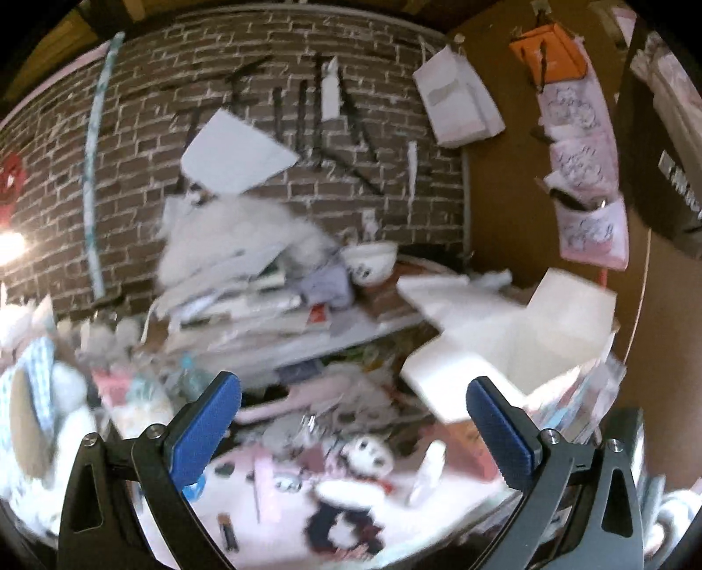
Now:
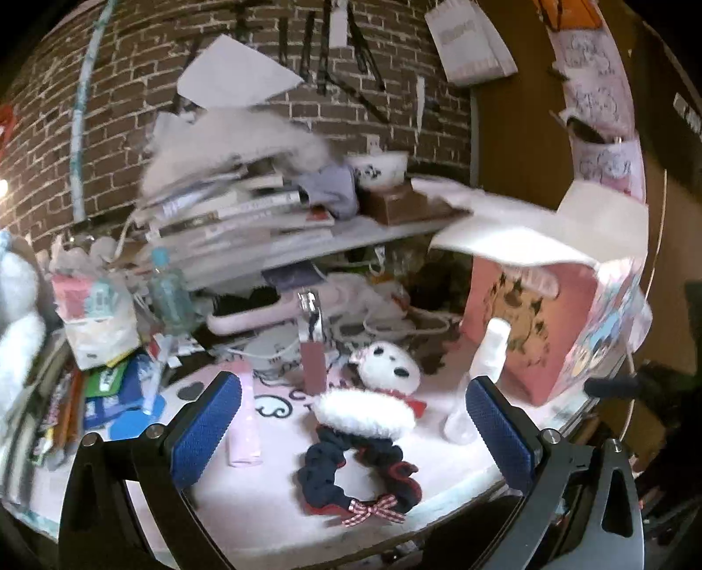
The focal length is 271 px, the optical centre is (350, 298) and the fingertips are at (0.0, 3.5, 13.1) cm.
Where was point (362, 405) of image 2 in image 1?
[345, 491]
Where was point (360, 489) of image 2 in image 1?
[345, 540]
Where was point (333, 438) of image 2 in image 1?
[328, 508]
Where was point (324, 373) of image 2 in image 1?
[323, 460]
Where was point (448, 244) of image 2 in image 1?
[411, 375]
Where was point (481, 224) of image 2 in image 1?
[443, 350]
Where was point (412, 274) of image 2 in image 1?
[400, 359]
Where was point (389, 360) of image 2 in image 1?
[370, 453]
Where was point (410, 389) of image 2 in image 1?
[385, 473]
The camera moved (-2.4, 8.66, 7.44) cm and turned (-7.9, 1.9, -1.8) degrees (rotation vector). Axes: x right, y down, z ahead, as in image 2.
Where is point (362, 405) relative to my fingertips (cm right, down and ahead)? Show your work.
Same point in image 1: (345, 491)
Lens distortion: too large to triangulate
Depth by eye ≈ 15.8 cm
Right of the camera ≈ 0.8 cm
Down from the camera ≈ 6.6 cm
From the fingertips = (right, down, depth) − fingertips = (0.8, 6.6, 15.8) − (0.0, 3.5, 13.1) = (0.8, 3.1, 2.7) cm
Between the fingers? no
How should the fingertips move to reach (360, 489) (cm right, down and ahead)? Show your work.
Same point in image 1: (345, 540)
Lens distortion: too large to triangulate
Depth by eye ≈ 14.4 cm
Right of the camera ≈ 0.7 cm
Down from the camera ≈ 12.4 cm
From the fingertips = (right, down, depth) − fingertips = (0.7, 12.4, 14.4) − (0.0, 3.5, 13.1) = (0.7, 8.9, 1.3) cm
Between the fingers? no
